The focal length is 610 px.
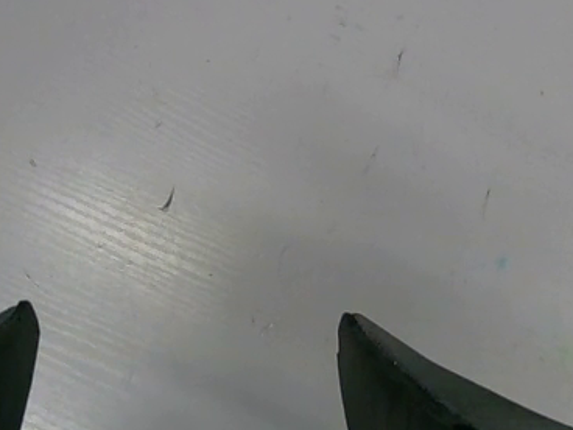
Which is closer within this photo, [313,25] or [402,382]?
[402,382]

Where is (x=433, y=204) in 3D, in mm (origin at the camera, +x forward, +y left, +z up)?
(329, -75, 5)

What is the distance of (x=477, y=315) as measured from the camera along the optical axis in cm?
32.3

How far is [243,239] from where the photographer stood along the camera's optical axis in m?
0.306

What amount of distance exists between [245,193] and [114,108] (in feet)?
0.260

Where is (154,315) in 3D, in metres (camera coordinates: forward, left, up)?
(0.291, 0.064, -0.049)

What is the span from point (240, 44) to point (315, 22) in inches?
1.67

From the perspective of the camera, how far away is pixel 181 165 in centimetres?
30.6

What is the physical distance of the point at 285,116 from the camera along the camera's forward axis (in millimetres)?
322

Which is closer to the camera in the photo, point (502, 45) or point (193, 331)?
point (193, 331)

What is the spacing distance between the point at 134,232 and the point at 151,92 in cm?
7.3

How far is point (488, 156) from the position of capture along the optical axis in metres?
0.339

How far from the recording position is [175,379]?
0.288 m

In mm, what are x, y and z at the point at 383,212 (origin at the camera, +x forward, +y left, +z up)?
(323, -49, 1)

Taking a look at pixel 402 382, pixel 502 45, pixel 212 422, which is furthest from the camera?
pixel 502 45

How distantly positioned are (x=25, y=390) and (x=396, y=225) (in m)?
0.224

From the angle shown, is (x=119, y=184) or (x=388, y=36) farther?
(x=388, y=36)

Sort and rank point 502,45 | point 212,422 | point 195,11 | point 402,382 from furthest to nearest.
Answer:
1. point 502,45
2. point 195,11
3. point 212,422
4. point 402,382

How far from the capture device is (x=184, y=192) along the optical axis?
304 mm

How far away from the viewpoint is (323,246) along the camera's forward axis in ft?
1.028

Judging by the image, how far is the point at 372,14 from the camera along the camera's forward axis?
341 mm

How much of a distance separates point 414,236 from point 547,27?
0.466 ft

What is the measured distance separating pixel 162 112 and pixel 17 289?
0.372 ft
